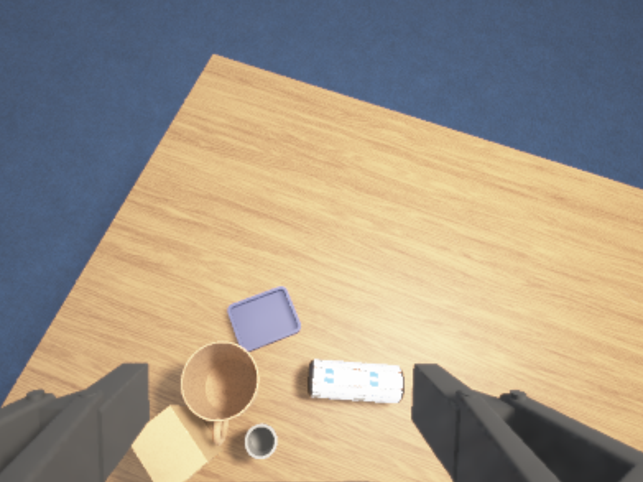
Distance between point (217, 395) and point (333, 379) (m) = 0.174m
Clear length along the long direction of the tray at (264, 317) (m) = 0.090m
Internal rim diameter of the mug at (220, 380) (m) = 0.090m
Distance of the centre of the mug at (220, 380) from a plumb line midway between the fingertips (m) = 0.079m
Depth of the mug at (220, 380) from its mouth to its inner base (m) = 0.117m
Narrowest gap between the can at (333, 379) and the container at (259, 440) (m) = 0.067m
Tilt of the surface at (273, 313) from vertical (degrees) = 90°
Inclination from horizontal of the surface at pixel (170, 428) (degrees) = 1°
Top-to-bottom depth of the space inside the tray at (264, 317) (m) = 0.011m
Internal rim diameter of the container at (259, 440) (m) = 0.035m
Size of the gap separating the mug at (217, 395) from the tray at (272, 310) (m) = 0.011m
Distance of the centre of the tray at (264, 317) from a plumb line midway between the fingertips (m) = 0.131m
